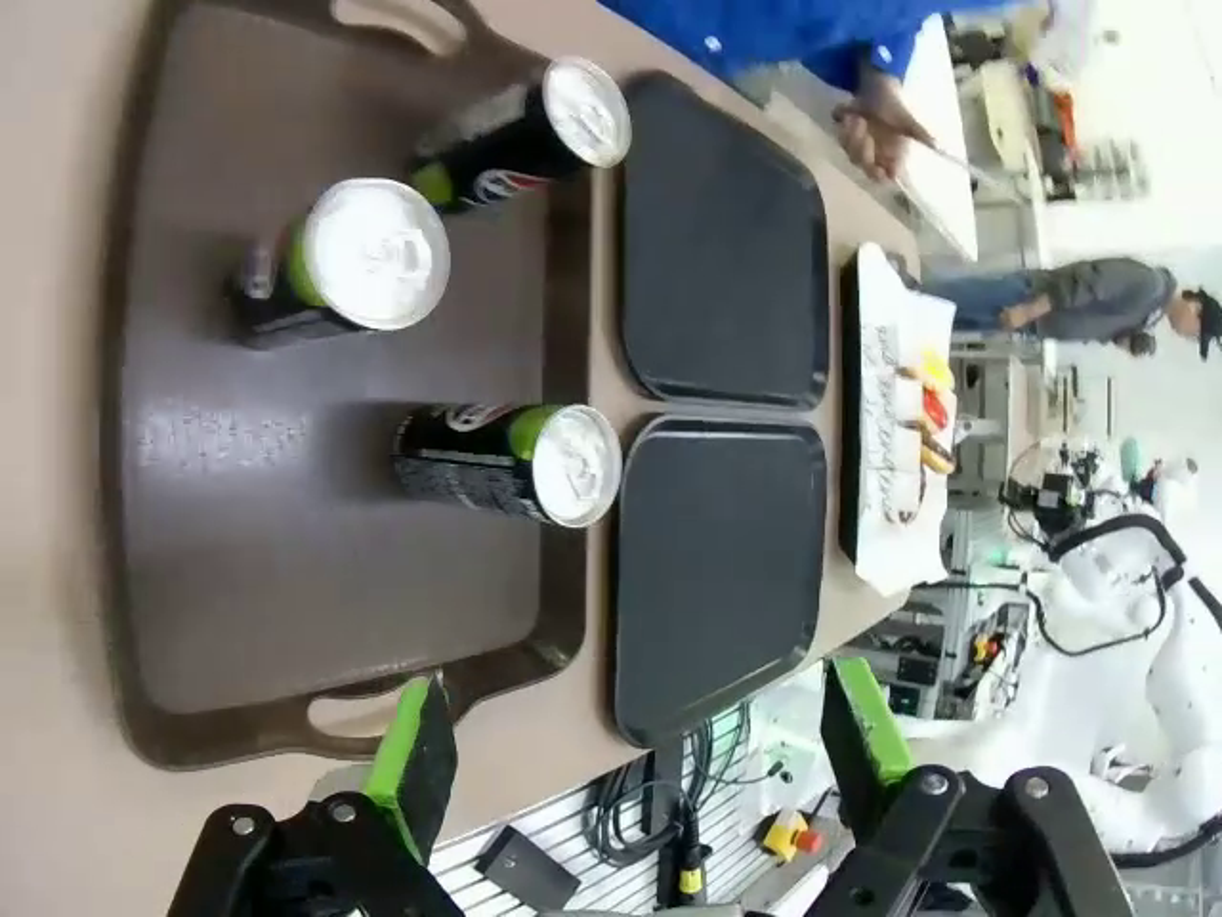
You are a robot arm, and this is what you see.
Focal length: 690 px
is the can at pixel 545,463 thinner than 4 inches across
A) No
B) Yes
B) Yes
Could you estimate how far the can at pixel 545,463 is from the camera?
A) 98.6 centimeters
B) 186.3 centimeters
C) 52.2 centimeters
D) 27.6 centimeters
D) 27.6 centimeters
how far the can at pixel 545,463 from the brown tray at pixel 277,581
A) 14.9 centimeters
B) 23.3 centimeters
A) 14.9 centimeters
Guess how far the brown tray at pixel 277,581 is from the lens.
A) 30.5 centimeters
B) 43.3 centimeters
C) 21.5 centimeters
A) 30.5 centimeters
